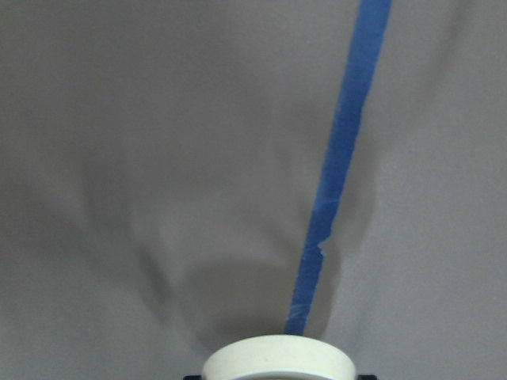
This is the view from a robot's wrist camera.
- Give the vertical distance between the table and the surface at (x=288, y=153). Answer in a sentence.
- Its height is 0 millimetres.
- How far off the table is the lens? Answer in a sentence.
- The camera is at 140 millimetres.
